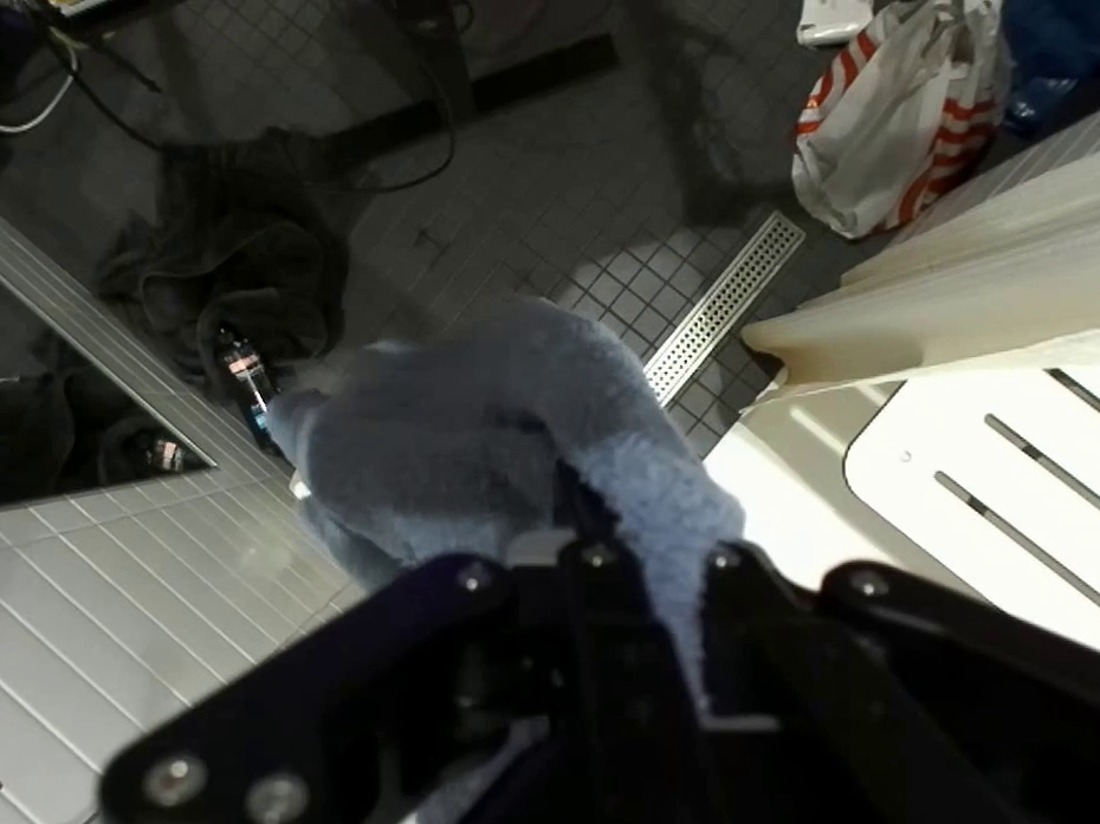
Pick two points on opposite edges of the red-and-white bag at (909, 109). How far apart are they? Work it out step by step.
Physical size ~ 27.2 cm
Endpoints: (836, 56), (972, 156)
Size in the image = sqrt((972 - 836)**2 + (156 - 56)**2) = 169 px
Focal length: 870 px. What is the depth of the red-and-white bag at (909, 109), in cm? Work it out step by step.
Distance = focal length * physical size / size in the image = 870 * 27.2 / 169 = 140.0 cm
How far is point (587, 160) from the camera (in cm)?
159.2
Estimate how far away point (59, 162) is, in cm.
178.0
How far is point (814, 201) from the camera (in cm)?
153.1
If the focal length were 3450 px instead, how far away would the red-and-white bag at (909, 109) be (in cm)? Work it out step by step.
Distance = focal length * physical size / size in the image = 3450 * 27.2 / 169 = 555.3 cm
